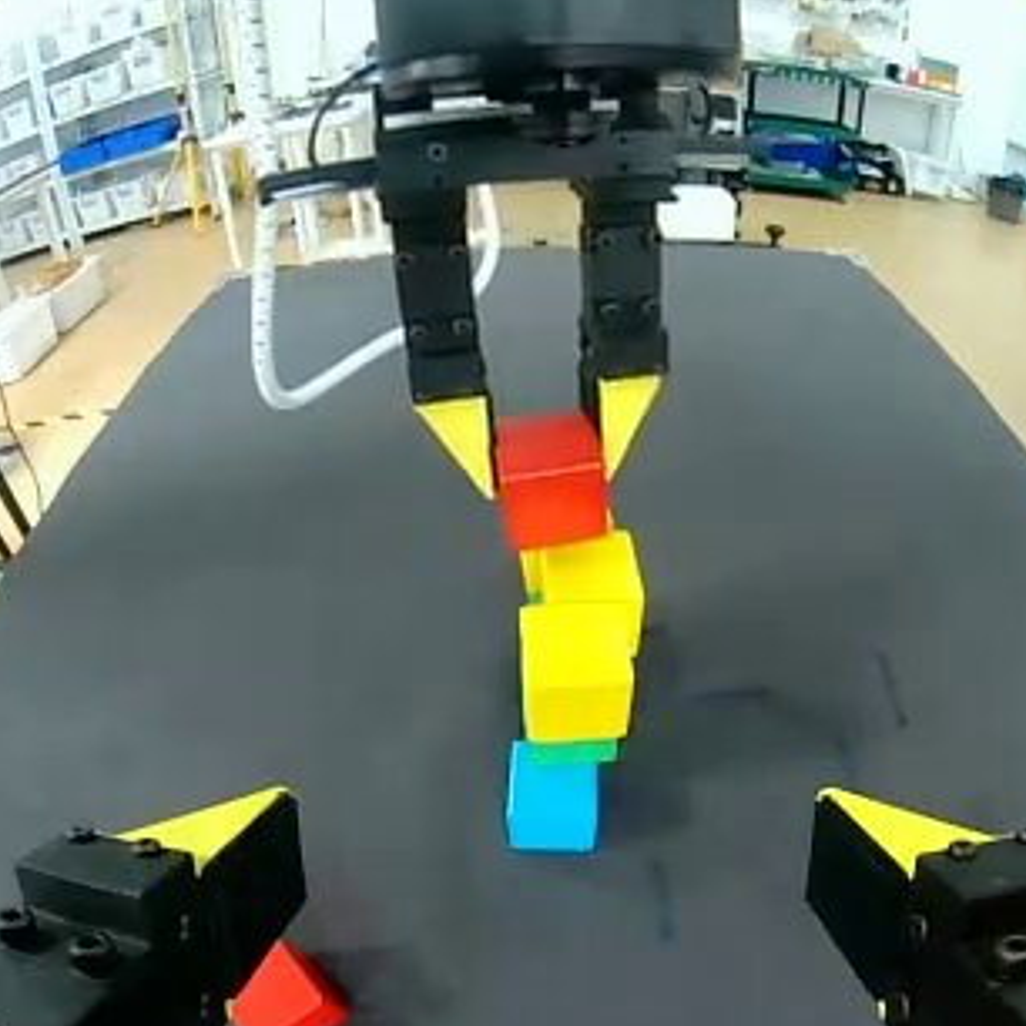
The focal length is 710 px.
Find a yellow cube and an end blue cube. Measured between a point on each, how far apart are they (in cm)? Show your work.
Yellow cube: pixel (578, 662), depth ≈ 19.6 cm
End blue cube: pixel (548, 796), depth ≈ 22.9 cm
Gap in the image plane ≈ 5.2 cm
Depth gap = 22.9 − 19.6 = 3.3 cm
Total distance = √(gap in the image plane² + depth gap²) = √(5.2² + 3.3²) = 6.2 cm
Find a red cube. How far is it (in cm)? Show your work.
Pixel: (548, 457)
Opposite edges: (543, 418), (558, 545)
Apparent span = √((558 − 543)² + (545 − 418)²) = 128 px
Physical span ≈ 3.9 cm
Depth = focal length × physical span / apparent span = 710 × 3.9 / 128 = 21.6 cm
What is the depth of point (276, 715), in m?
0.281
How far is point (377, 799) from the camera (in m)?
0.255
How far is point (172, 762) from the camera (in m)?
0.260
